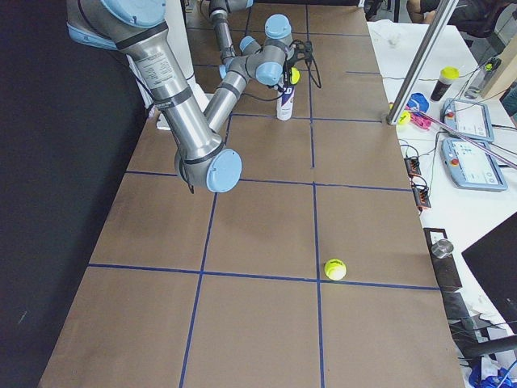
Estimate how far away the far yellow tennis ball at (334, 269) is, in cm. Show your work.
Edges: (327, 262), (342, 276)
Physical span ≈ 6.8 cm
Span in the image = √((342 − 327)² + (276 − 262)²) = 21 px
Focal length ≈ 300 px
Distance = focal length × physical span ÷ span in the image = 300 × 6.8 ÷ 21 = 97.1 cm
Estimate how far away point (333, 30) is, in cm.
195.3
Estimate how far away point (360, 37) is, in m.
1.90
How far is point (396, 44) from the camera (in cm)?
204.1
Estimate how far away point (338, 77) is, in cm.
166.1
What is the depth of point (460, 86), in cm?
177.5
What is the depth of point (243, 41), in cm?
136.7
